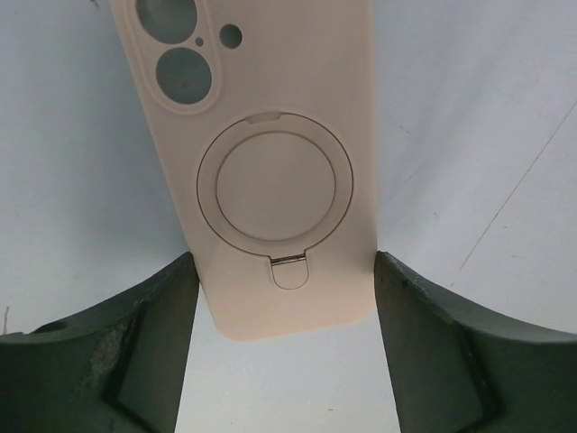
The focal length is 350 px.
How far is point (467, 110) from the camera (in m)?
0.131
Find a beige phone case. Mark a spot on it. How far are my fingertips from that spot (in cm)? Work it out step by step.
Where the fingertips would meet: at (287, 261), depth ≈ 14.9 cm
Beige phone case: at (257, 87), depth ≈ 11.4 cm
Forward = object depth - fingertip depth = 11.4 - 14.9 = -3.5 cm
Right of the fingertips ≈ -0.9 cm
Down from the fingertips ≈ -6.0 cm
Straight-line distance = √(forward² + right² + down²) = √((-3.5)² + (-0.9)² + (-6.0)²) = 7.0 cm
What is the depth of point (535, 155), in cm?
14.3
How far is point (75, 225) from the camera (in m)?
0.140
